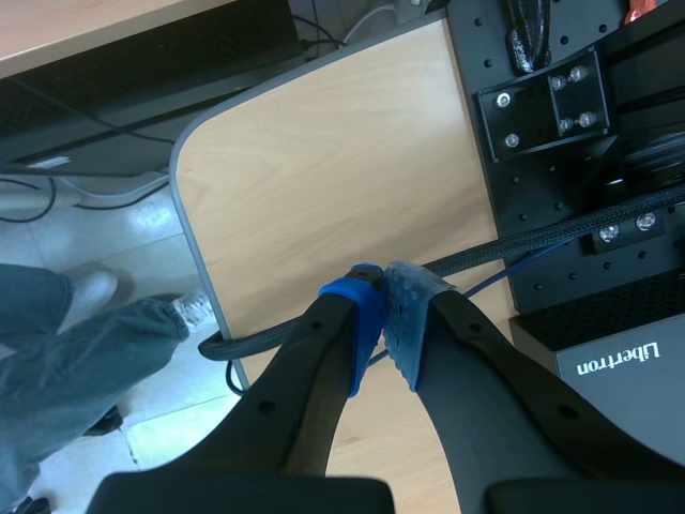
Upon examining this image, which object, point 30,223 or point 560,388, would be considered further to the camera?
point 30,223

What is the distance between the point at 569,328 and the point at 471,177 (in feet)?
0.441

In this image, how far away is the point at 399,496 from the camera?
1.239 feet

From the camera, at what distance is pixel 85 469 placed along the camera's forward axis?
1.169m

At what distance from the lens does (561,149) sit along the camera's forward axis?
1.050 feet

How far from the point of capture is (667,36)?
0.209 meters

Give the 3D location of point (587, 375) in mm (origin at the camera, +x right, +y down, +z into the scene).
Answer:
(161, 74, 278)

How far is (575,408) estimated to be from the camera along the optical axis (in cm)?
6.7

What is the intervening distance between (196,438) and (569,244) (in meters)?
1.121

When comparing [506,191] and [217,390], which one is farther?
[217,390]

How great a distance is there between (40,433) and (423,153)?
0.727m

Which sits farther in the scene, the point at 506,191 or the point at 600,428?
the point at 506,191

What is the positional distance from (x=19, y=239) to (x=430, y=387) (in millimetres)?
1295

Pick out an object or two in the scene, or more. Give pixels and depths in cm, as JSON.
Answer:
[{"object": "black equipment rack", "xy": [578, 129], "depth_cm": 28.4}]

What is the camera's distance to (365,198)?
332 mm

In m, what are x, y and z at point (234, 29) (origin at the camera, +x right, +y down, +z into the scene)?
(-0.122, -0.260, 0.460)

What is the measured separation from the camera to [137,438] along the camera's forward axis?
45.41 inches

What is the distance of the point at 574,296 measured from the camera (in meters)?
0.342
